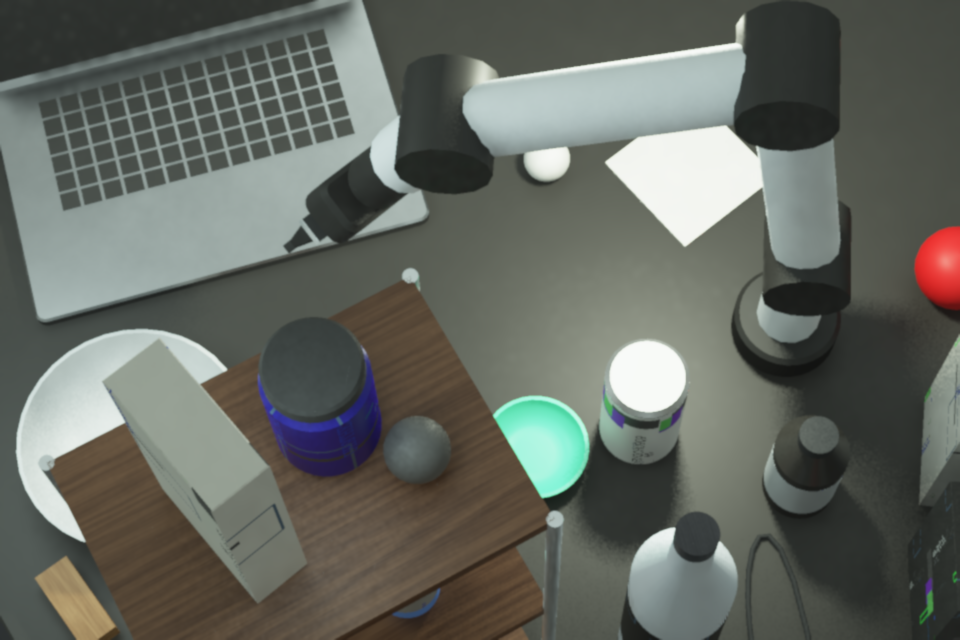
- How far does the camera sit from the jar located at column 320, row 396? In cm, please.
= 106
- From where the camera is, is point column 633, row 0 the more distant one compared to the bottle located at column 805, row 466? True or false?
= true
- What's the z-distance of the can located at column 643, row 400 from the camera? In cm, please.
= 149
